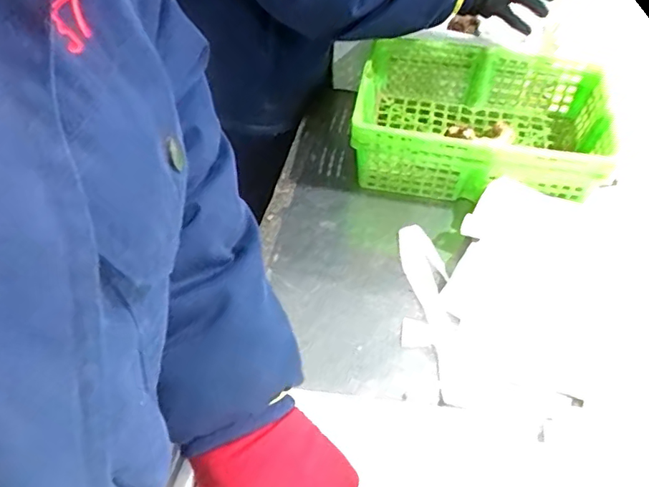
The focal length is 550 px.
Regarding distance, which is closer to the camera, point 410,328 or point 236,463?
point 236,463

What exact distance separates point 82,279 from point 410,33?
68.0 centimetres

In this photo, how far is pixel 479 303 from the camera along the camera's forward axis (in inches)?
24.58

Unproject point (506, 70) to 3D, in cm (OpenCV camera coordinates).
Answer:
(26.4, -25.2, 79.4)

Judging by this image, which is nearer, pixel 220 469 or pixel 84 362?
pixel 84 362

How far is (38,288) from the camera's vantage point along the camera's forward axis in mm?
128

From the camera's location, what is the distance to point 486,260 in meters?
0.649

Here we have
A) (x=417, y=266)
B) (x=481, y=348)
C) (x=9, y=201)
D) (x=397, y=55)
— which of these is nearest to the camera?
(x=9, y=201)

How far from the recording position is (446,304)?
62.2 centimetres

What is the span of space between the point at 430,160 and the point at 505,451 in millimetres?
342

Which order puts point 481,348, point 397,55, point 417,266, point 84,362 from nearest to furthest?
point 84,362 < point 481,348 < point 417,266 < point 397,55

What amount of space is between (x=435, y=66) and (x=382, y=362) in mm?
457

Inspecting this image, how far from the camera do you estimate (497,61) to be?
793 millimetres

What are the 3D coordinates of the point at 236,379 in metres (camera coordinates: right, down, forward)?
(-0.054, 0.083, 0.334)

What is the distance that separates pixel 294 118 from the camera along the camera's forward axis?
0.838 m

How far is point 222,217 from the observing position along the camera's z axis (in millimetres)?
364

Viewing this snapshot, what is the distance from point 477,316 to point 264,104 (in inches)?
17.25

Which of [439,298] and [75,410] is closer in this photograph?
[75,410]

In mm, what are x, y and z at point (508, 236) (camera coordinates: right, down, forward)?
(223, -8, 661)

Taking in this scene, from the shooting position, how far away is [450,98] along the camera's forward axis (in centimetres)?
84.5

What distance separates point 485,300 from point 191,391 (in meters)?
0.397

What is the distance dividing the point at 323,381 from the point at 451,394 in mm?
132

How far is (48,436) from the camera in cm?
14.0
